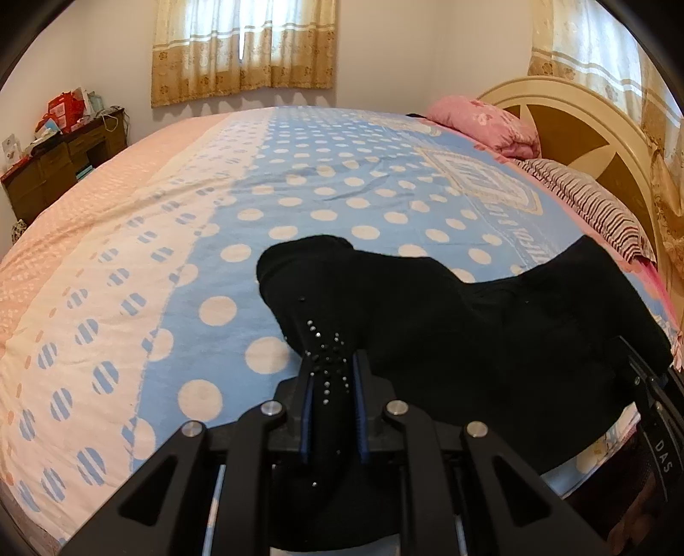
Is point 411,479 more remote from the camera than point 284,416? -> no
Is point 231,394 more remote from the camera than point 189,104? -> no
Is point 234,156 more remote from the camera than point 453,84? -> no
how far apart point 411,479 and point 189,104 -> Roughly 2473 millimetres in a straight line.
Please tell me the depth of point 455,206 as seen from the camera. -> 355 millimetres, roughly.
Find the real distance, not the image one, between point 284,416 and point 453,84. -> Just about 2348 millimetres.
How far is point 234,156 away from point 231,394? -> 475 millimetres or so.
